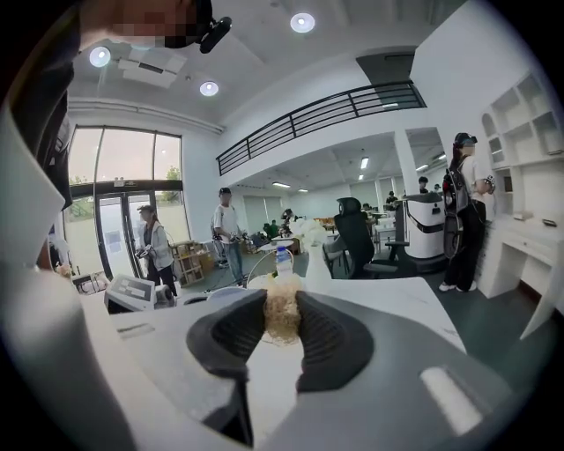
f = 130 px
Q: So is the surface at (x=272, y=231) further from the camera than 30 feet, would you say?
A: Nope.
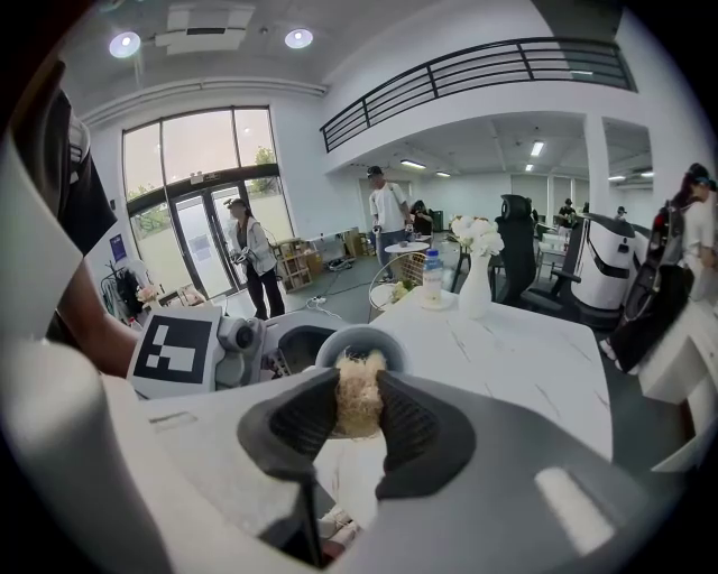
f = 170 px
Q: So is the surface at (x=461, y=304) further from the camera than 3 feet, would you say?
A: Nope.
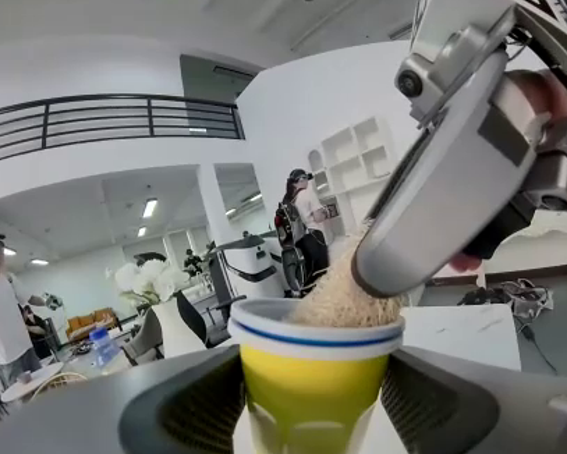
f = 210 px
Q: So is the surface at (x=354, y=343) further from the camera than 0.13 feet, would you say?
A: Yep.
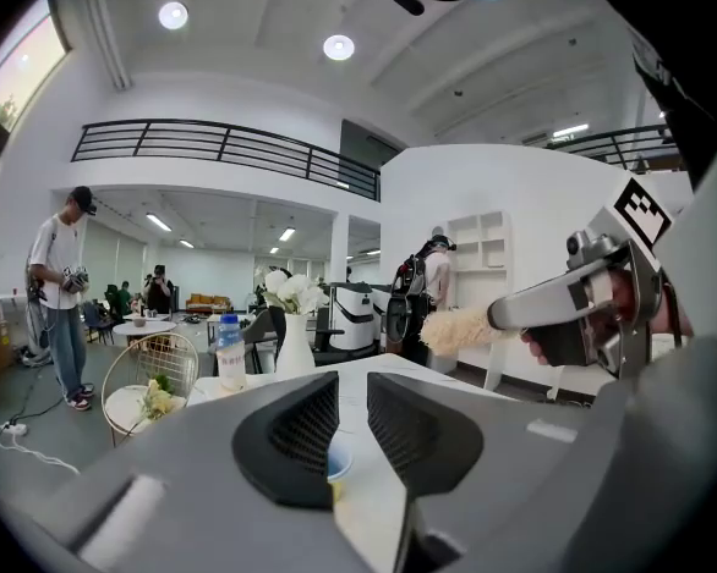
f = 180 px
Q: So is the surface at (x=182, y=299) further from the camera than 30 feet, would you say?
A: Nope.
